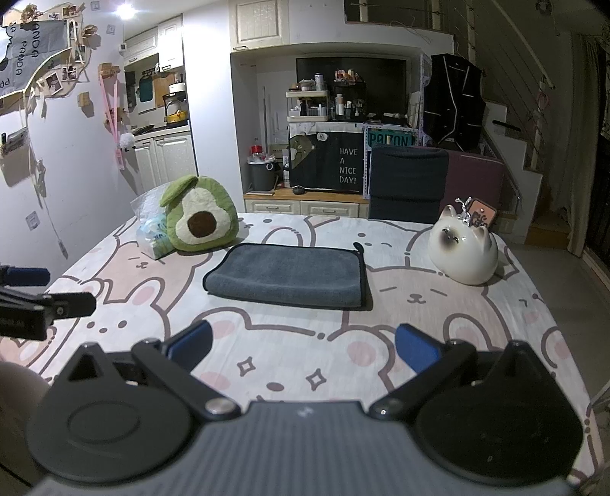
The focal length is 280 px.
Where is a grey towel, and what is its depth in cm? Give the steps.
Location: (297, 276)
Edge pixels: (205, 276), (365, 276)
Size in pixels = 365 - 205 = 160 px
Real size ≈ 30.1 cm
Depth = focal length * real size / size in pixels = 280 * 30.1 / 160 = 52.7 cm
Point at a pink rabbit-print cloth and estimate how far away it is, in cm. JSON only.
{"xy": [270, 352], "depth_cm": 40.2}
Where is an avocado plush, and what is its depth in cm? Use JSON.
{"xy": [202, 214], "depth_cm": 61.9}
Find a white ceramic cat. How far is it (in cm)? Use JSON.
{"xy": [462, 250], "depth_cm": 48.6}
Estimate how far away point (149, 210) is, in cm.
61.7
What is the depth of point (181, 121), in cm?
214.3
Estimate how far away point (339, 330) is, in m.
0.434
